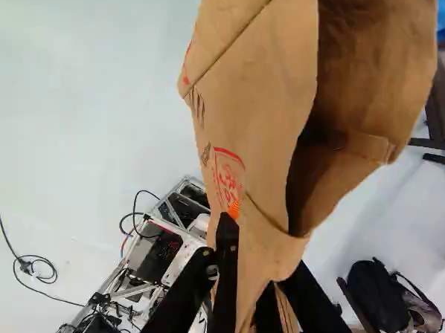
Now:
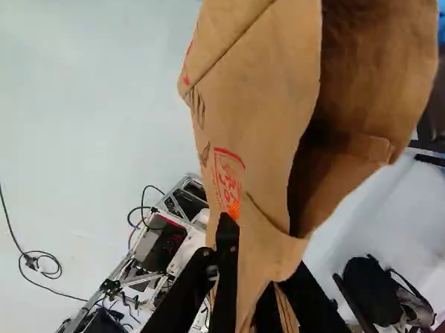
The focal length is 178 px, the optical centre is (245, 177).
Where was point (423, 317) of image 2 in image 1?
[431, 322]
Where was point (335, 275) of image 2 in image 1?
[339, 279]
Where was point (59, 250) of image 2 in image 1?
[54, 255]
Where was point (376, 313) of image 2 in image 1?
[382, 319]
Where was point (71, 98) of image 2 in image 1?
[63, 97]
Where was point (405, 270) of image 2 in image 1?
[411, 273]
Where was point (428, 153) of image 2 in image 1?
[436, 152]
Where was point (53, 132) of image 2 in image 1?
[45, 133]
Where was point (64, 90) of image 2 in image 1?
[55, 88]
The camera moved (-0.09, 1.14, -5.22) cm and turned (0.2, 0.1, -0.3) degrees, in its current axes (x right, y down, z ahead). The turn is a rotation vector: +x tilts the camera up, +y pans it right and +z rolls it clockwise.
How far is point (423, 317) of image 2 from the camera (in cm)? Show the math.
Match in image 1: (431, 322)
Lens distortion: too large to triangulate
Depth: about 114.8 cm
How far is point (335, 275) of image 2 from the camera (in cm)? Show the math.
Match in image 1: (339, 279)
Lens distortion: small
Corrected for the turn = (339, 279) rotated by (-0.2, -0.1, 0.3) degrees = (338, 280)
Shift in y = 280 - 275 = 5 px, too small to triangulate
Depth: about 148.2 cm
